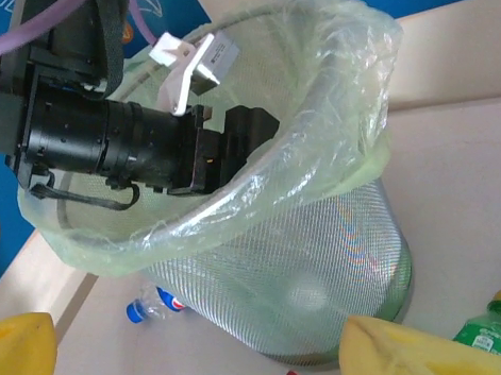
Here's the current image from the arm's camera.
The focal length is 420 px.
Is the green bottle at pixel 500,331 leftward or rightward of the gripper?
right
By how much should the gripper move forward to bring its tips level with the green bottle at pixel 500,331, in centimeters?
16.2 centimeters
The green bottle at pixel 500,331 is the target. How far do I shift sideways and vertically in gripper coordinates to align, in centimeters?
right: 22.8 centimeters / down: 16.6 centimeters
